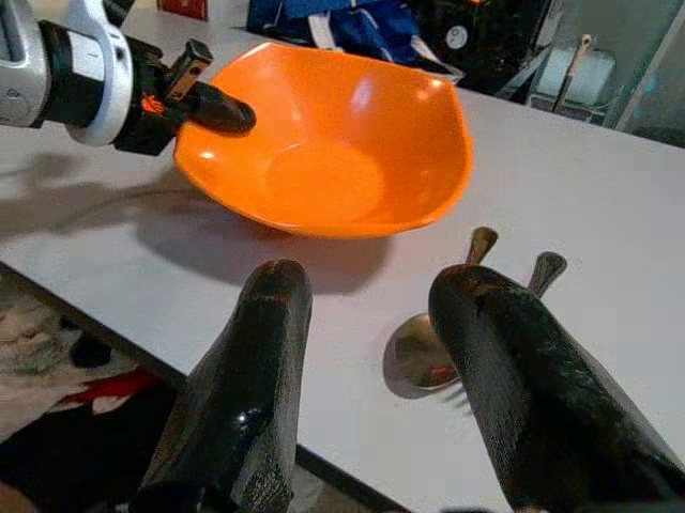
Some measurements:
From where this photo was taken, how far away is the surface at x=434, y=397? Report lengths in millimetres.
around 211 mm
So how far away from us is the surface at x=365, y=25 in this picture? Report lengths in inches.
around 35 in
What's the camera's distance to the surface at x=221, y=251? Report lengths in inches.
around 11 in
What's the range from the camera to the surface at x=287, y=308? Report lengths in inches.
around 3 in
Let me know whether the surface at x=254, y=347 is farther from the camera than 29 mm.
yes
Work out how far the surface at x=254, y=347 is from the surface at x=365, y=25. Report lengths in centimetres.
around 96 cm
